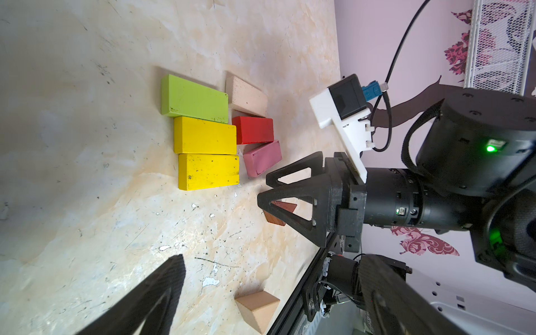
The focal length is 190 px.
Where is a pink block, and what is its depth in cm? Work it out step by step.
Location: (263, 157)
Edges: (258, 147), (268, 169)
Apparent size = √((268 − 258)² + (169 − 147)²) = 24 px
True size ≈ 3.0 cm
Distance = focal length × true size / apparent size = 190 × 3.0 / 24 = 23.8 cm
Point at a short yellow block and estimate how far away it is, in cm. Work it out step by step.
Location: (205, 171)
Edges: (178, 171), (238, 171)
Apparent size = 238 − 178 = 60 px
True size ≈ 6.0 cm
Distance = focal length × true size / apparent size = 190 × 6.0 / 60 = 19.0 cm
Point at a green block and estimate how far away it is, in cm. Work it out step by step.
Location: (188, 99)
Edges: (161, 94), (227, 102)
Apparent size = √((227 − 161)² + (102 − 94)²) = 66 px
True size ≈ 6.1 cm
Distance = focal length × true size / apparent size = 190 × 6.1 / 66 = 17.6 cm
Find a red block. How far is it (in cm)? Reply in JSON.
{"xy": [254, 128], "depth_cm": 22.8}
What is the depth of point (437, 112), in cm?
16.4
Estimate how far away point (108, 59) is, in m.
0.129
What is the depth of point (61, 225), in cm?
11.2
